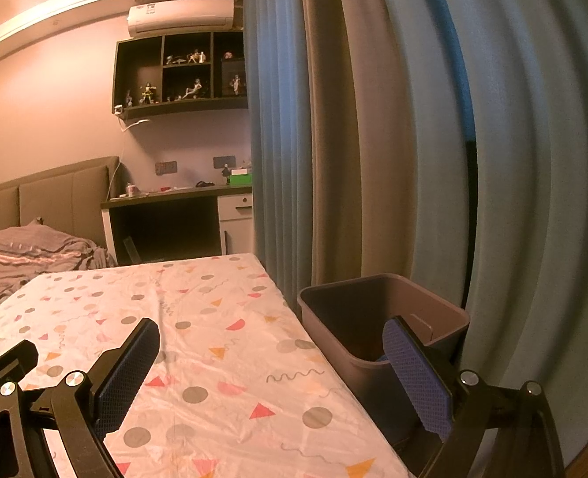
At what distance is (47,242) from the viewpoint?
123.1 centimetres

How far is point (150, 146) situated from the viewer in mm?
1796

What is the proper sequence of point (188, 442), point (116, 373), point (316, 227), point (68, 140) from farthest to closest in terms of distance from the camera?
1. point (68, 140)
2. point (316, 227)
3. point (188, 442)
4. point (116, 373)

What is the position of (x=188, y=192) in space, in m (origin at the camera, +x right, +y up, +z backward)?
(-0.599, 0.272, -1.468)

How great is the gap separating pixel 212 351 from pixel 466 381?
37.1 cm

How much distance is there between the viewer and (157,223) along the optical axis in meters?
1.695

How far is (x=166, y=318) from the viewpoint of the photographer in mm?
448

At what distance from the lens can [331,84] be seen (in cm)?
55.4

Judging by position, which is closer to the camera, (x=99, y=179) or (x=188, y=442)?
(x=188, y=442)

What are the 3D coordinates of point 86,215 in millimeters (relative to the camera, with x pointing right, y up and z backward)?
(-1403, 174, -1466)

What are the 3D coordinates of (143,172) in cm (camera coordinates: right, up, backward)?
(-113.9, 52.2, -182.1)

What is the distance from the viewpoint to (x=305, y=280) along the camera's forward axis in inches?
31.66

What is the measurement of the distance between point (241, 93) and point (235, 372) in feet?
6.275

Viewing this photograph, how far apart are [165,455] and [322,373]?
215 millimetres

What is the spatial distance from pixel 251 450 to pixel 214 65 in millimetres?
2036

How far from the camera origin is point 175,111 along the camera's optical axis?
1.756 meters

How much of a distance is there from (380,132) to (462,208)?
0.727 feet

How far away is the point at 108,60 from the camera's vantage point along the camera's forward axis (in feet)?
4.814

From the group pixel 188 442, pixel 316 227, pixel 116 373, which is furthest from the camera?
pixel 316 227

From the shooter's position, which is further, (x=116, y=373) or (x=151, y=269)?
(x=151, y=269)

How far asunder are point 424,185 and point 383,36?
319 mm

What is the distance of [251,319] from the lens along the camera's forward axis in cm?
45.5
